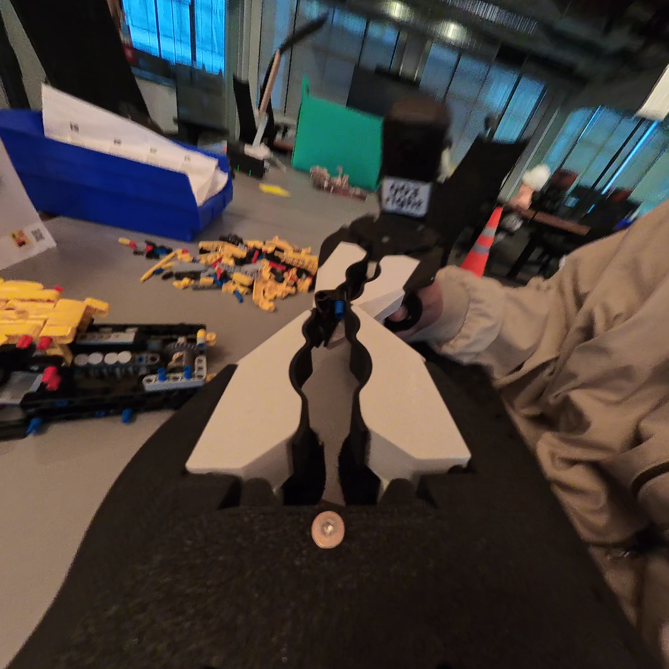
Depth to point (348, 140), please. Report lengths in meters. Estimated at 1.169 meters.
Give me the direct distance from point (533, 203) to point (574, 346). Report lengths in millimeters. 3625 millimeters
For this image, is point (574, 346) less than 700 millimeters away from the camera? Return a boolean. True
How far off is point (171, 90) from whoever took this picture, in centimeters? It's roughly 410.7 centimeters from the lens.
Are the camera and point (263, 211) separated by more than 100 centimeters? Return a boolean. False
